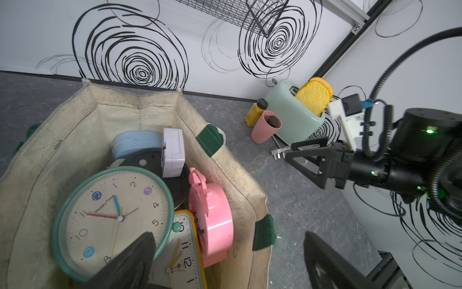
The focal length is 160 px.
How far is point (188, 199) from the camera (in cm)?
28.0
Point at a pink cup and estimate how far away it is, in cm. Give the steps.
Location: (265, 128)
Opposite edges: (255, 142), (275, 114)
Span in pixels = sqrt((275 - 255)^2 + (142 - 114)^2) = 34 px
Physical span ≈ 12.1 cm
Depth = focal length * physical span / span in pixels = 160 * 12.1 / 34 = 56.9 cm
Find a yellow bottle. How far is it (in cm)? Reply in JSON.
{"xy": [255, 112], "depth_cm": 60.8}
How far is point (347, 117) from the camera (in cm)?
27.4
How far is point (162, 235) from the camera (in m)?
0.201
